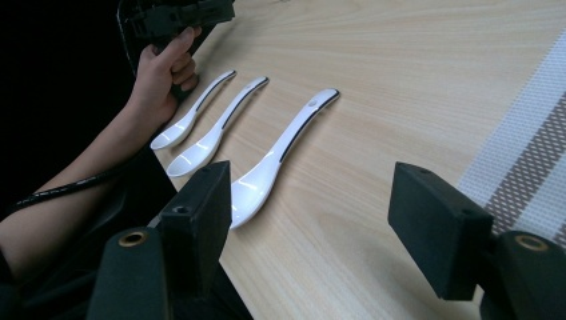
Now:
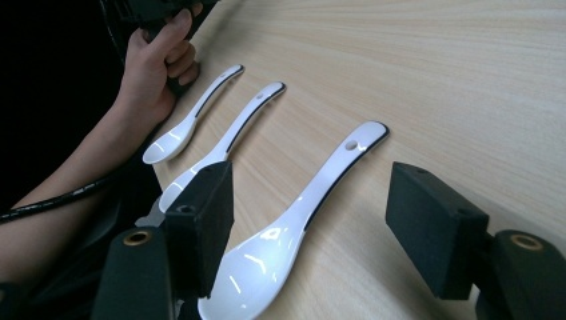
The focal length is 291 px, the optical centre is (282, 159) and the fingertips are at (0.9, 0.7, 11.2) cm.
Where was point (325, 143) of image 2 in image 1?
[296, 110]
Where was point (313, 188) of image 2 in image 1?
[284, 135]
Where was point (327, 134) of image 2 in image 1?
[297, 104]
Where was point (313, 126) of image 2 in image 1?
[287, 101]
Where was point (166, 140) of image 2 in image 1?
[170, 131]
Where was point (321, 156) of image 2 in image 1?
[291, 117]
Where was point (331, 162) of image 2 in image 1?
[297, 117]
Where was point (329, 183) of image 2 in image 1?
[295, 129]
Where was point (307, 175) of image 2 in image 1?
[280, 131]
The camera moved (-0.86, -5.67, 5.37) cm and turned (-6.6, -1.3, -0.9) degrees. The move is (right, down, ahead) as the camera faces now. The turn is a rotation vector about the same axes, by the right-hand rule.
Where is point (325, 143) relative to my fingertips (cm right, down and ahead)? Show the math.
Match in image 1: (296, 110)
Lens distortion: small
With the camera's turn undone = (296, 110) rotated by (6.6, 1.3, 0.9) degrees = (304, 75)
Shift in y = 75 - 143 = -68 px
Pixels from centre = 75 - 159 = -84 px
Depth = (focal length × move down - pixels from centre × move ahead) / shift = (291 × (-5.67) - (-84) × 5.37) / (-68) = (-1649.97 - (-451.08)) / (-68) = -1198.89 / (-68) = 17.6 cm
Right of the camera = (x - centre x) × depth / focal length = (325 - 282) × 17.6 / 291 = 2.6 cm
Down from the camera = (y - centre y) × depth / focal length = (143 - 159) × 17.6 / 291 = -1.0 cm
From the fingertips = (right, down, depth) - fingertips = (2.6, -1.0, 17.6) - (0.9, 0.7, 11.2) = (1.7, -1.7, 6.4) cm
Between the fingers? no
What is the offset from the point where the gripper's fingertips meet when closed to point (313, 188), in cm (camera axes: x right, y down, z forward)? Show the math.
Match in image 1: (284, 135)
Lens distortion: small
With the camera's turn undone = (284, 135) rotated by (6.6, 1.3, 0.9) degrees = (291, 101)
Shift in y = 101 - 188 = -87 px
Pixels from centre = 101 - 159 = -58 px
Depth = (focal length × move down - pixels from centre × move ahead) / shift = (291 × (-5.67) - (-58) × 5.37) / (-87) = (-1649.97 - (-311.46)) / (-87) = -1338.51 / (-87) = 15.4 cm
Right of the camera = (x - centre x) × depth / focal length = (313 - 282) × 15.4 / 291 = 1.6 cm
Down from the camera = (y - centre y) × depth / focal length = (188 - 159) × 15.4 / 291 = 1.5 cm
From the fingertips = (right, down, depth) - fingertips = (1.6, 1.5, 15.4) - (0.9, 0.7, 11.2) = (0.7, 0.8, 4.2) cm
Between the fingers? no
